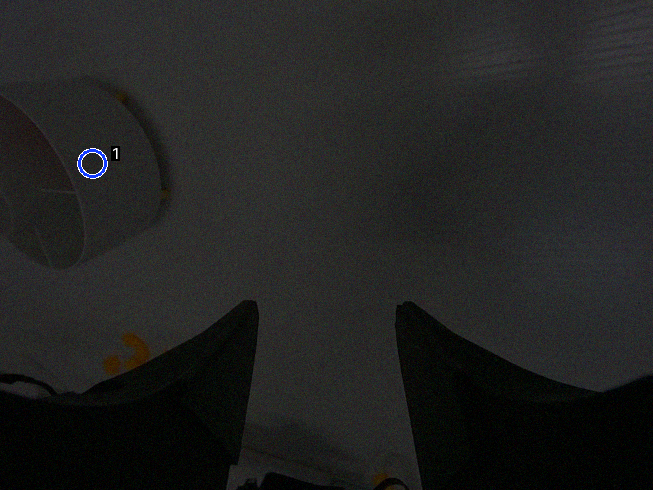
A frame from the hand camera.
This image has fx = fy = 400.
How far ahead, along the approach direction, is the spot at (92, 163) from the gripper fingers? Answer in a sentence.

The spot at (92, 163) is 15.7 cm ahead.

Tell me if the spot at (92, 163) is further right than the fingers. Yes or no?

No.

